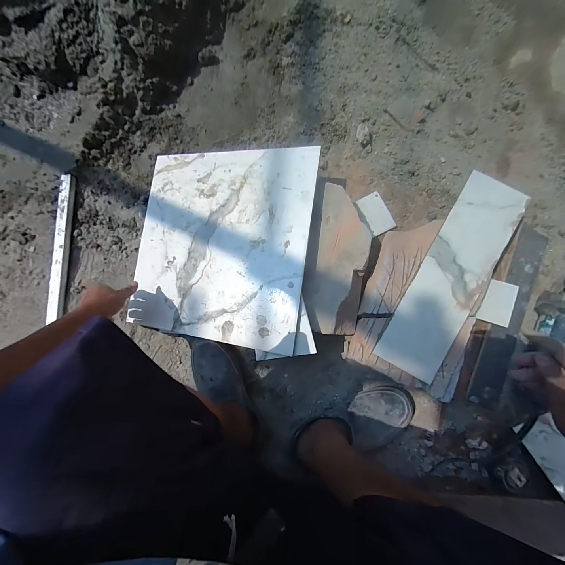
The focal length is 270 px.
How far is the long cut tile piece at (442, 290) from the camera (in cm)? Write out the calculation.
Endpoints: (503, 183), (402, 370)
Physical span: about 40.1 cm
Apparent span = sqrt((503 - 402)^2 + (370 - 183)^2) = 213 px
Depth = focal length * physical span / apparent span = 270 * 40.1 / 213 = 50.8 cm
